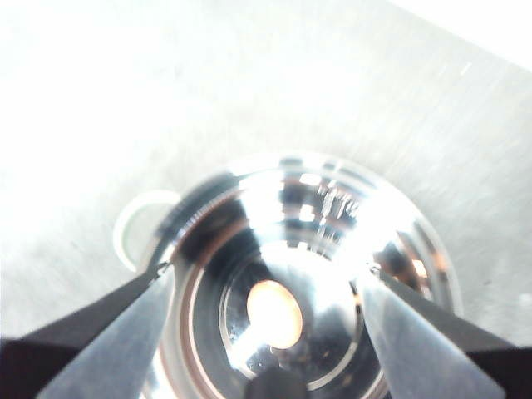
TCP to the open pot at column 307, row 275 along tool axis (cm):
20.1
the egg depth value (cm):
36.2
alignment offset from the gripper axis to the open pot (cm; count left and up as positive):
[-3.5, -13.2]
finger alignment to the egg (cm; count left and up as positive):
[-0.3, -16.2]
